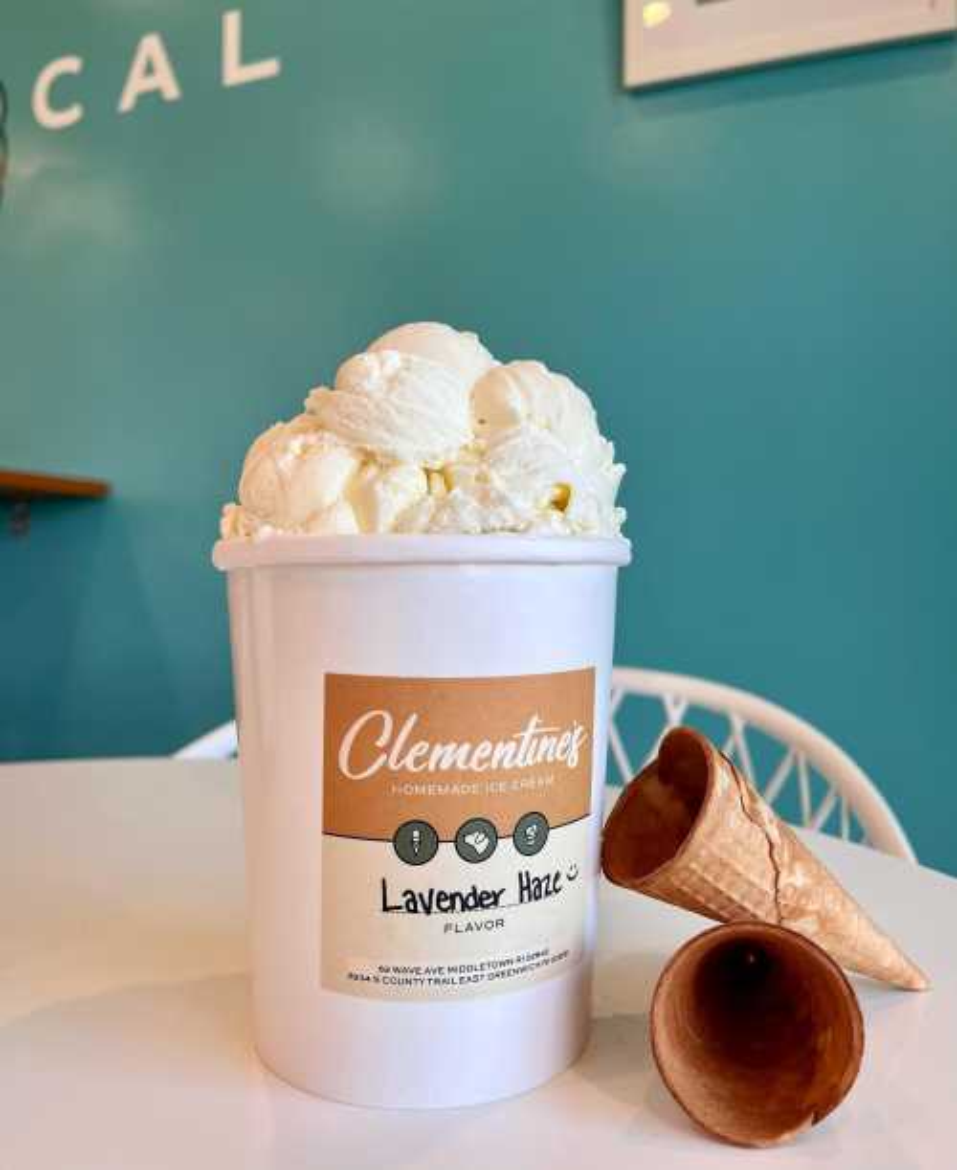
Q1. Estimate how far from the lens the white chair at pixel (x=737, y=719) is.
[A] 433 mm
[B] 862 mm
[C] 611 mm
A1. B

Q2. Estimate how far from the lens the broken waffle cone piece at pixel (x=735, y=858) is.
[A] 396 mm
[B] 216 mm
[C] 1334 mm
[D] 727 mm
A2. A

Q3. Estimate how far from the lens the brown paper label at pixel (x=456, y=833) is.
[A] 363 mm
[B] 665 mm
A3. A

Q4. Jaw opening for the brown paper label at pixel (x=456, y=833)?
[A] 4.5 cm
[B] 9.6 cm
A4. B

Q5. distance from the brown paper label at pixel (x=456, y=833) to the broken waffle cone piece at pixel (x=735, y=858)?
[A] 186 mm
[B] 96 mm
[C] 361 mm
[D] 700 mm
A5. B

